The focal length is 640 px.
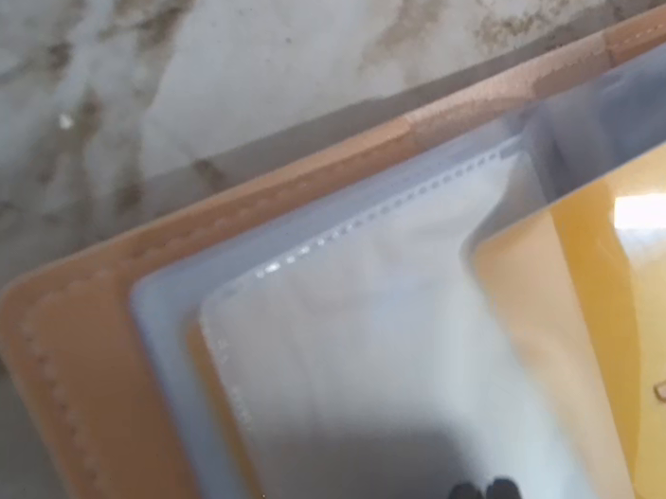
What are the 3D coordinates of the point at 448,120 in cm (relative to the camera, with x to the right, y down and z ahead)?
(2.0, -2.1, 10.7)

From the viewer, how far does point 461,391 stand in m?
0.10

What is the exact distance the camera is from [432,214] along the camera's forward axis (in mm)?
103

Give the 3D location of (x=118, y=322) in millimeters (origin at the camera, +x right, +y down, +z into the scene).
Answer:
(-27, 8, 96)

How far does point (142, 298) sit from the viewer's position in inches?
3.79

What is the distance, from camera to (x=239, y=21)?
0.327 ft

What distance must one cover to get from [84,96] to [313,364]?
47mm

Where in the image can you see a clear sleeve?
(371,350)

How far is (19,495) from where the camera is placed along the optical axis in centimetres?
9.8

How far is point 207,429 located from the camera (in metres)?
0.10

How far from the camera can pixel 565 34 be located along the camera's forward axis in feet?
0.37

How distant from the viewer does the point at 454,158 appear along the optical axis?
0.10m

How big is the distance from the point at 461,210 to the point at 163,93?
0.156 ft

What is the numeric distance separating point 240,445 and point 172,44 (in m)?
0.05

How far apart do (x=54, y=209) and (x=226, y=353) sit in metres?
0.03

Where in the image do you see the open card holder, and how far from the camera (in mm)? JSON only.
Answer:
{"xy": [78, 381], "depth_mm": 96}
